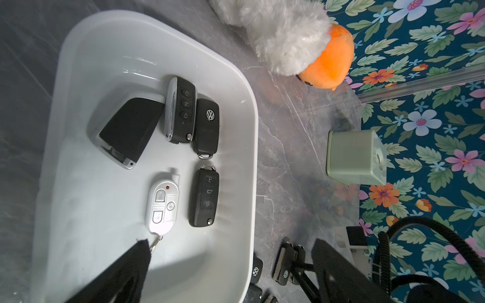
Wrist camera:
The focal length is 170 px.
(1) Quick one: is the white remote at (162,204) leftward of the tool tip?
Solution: Yes
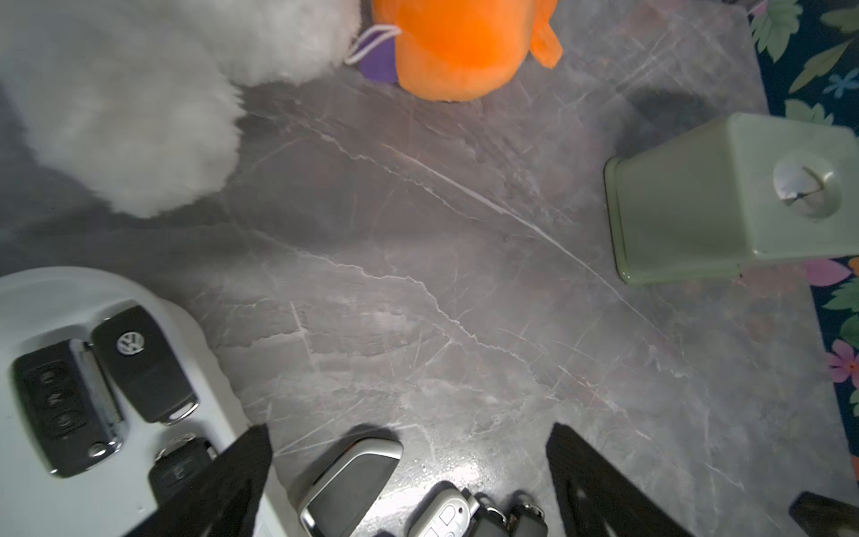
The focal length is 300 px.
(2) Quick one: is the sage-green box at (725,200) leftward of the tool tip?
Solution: No
